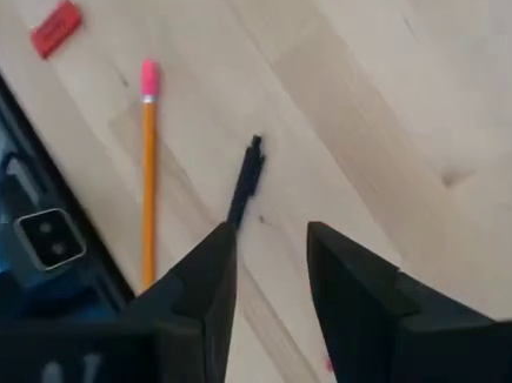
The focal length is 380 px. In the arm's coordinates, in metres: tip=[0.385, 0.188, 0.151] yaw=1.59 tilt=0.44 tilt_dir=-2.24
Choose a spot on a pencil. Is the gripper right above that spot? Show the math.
Pencil: pixel (151, 79)
Going straight down, the gripper lands at: (337, 180)
Error right in the picture: about -0.132 m
Error up in the picture: about 0.070 m
Picture right, in the arm's axes = (cos(yaw), sin(yaw)) = (cos(1.59), sin(1.59)) = (-0.019, 1.000)
Picture up, in the arm's axes = (-sin(yaw), cos(yaw)) = (-1.000, -0.019)
Move = error right * picture right + error up * picture up = -0.132 * (-0.019, 1.000) + 0.070 * (-1.000, -0.019) = (-0.067, -0.133) m
Goal = tip + move = (0.385, 0.188) + (-0.067, -0.133) = (0.318, 0.055) m
Length of the move = sqrt((-0.067)^2 + (-0.133)^2) = 0.149 m
Lined up (within 0.02 m)? 0.149 >= 0.02, so no
